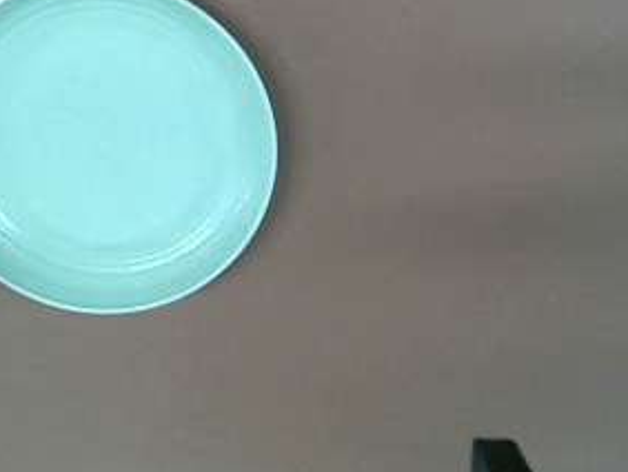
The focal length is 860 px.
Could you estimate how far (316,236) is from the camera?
1.734 ft

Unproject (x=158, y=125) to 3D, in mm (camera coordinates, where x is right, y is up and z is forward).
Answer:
(-90, 65, 492)

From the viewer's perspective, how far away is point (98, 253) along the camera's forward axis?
51.8cm

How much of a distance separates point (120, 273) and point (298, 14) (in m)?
0.188

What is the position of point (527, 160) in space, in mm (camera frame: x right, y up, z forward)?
(128, 46, 519)

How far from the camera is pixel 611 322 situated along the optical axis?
22.19 inches

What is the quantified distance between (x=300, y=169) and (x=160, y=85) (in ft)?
0.316

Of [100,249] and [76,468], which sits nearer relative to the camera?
[100,249]

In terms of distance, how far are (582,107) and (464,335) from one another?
161 mm

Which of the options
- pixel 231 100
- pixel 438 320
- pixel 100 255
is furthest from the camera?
pixel 438 320

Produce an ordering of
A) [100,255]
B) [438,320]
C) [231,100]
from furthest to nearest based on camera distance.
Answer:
1. [438,320]
2. [100,255]
3. [231,100]

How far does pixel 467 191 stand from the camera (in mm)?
524

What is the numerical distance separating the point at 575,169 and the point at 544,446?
0.195 m

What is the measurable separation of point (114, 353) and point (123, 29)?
0.207 m

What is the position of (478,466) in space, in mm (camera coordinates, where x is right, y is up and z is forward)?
(27, -37, 146)

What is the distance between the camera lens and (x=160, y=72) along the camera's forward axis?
481 millimetres

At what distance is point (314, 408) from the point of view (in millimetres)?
575

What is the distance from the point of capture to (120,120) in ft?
1.608

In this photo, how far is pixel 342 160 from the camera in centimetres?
51.2

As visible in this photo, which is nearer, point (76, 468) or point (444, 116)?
point (444, 116)

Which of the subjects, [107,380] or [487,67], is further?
[107,380]

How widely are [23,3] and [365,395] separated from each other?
1.057 ft

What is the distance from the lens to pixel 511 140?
51.4 cm
